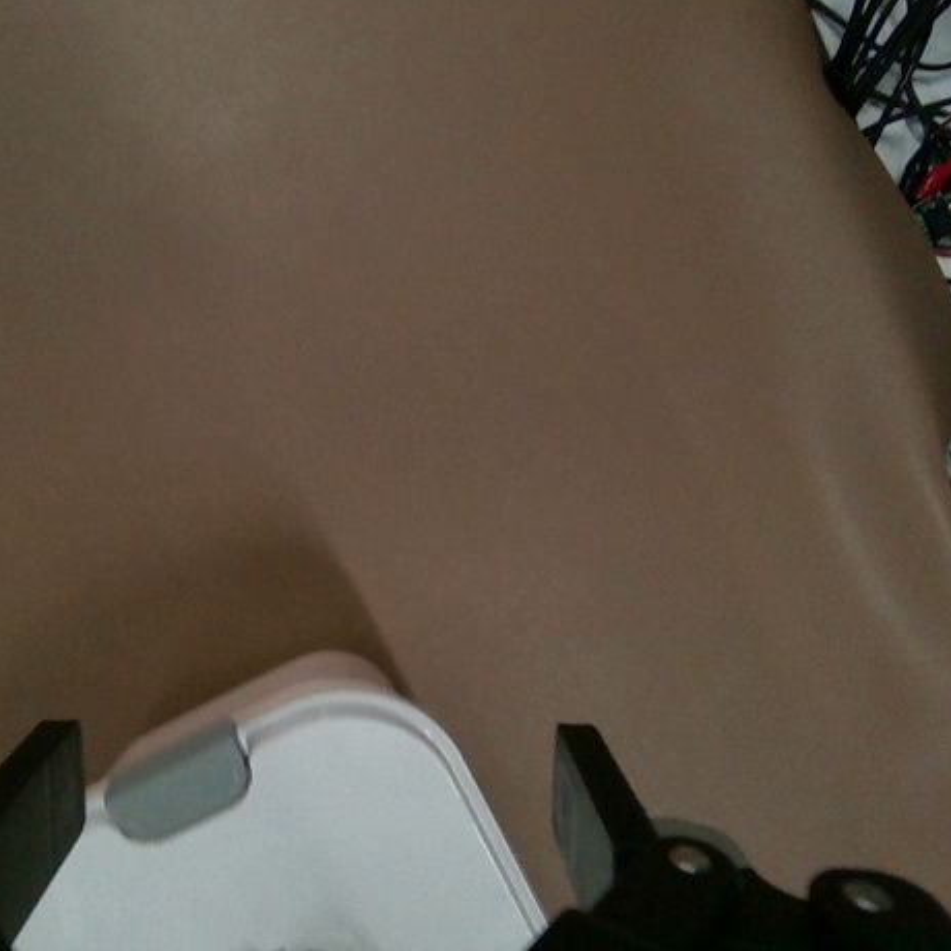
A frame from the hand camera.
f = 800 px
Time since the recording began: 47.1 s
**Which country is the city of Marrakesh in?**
Morocco

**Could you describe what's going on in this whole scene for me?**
A robot gripper's dark jaws reach in from the bottom edge, on either side of a white-lidded container with a grey clip and a pinkish body. The container rests on a plain brown surface, and a tangle of black cables shows in the top right corner.

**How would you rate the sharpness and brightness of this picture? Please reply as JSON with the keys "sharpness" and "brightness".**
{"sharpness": "somewhat soft and grainy", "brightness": "rather dim"}

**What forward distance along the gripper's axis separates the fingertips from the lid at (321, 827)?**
~193 millimetres

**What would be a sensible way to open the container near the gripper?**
Lift the clip gently while steadying the base.

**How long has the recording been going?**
The recording has been going for 47.1 seconds.

